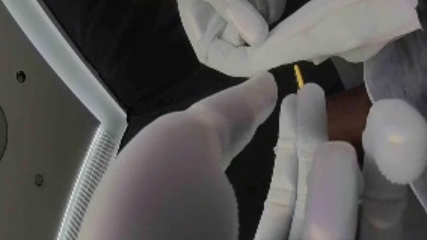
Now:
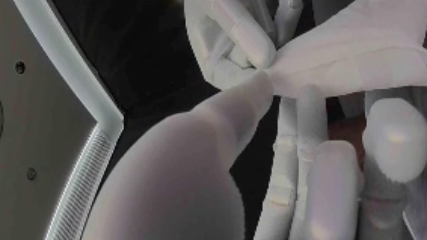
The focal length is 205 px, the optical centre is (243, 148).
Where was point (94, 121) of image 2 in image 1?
[97, 122]
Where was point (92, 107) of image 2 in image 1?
[95, 109]
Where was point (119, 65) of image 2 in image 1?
[119, 64]
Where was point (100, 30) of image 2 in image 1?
[97, 32]
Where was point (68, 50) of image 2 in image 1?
[67, 55]
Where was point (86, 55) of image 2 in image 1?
[85, 57]
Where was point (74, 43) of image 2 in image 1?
[73, 47]
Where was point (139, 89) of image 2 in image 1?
[140, 86]
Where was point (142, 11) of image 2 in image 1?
[138, 7]
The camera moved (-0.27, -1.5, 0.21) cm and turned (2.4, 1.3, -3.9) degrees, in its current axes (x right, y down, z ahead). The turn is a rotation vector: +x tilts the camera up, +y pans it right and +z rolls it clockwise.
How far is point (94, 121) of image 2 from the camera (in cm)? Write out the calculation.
Match in image 1: (97, 122)
Lens distortion: too large to triangulate
Estimated depth: about 133.3 cm
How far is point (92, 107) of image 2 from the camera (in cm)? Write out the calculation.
Match in image 1: (95, 109)
Lens distortion: too large to triangulate
Estimated depth: about 132.6 cm
